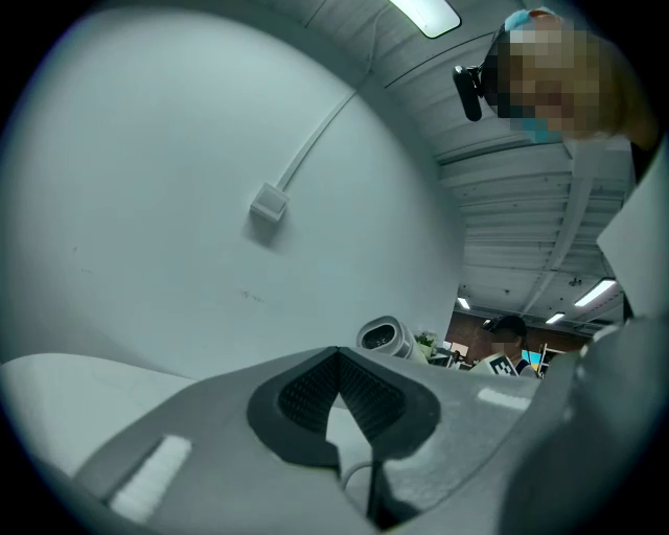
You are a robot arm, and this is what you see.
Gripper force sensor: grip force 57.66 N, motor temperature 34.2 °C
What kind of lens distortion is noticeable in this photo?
Fisheye distortion with dark corners
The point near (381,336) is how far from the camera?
0.165 meters
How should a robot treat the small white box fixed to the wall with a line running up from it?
It should leave the box in place and avoid knocking it or pulling on the line.
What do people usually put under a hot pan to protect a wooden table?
A trivet or heat-resistant mat
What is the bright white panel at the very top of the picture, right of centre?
It is a ceiling light.
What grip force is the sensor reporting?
57.66 N
